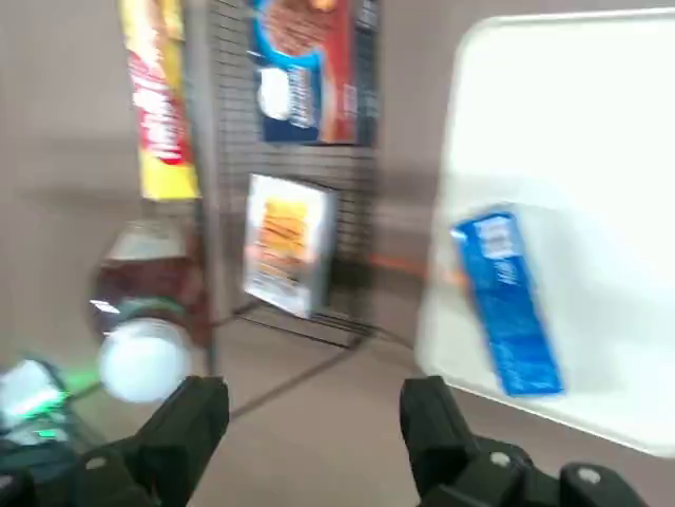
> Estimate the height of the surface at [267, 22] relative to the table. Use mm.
around 59 millimeters
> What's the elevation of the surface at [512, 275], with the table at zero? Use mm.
around 58 millimeters
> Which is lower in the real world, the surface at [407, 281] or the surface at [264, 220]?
the surface at [407, 281]
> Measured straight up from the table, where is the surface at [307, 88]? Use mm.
around 58 millimeters
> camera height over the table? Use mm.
around 436 millimeters
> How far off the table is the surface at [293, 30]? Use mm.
around 60 millimeters
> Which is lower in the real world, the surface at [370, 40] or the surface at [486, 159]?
the surface at [486, 159]
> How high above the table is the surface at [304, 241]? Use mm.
around 49 millimeters
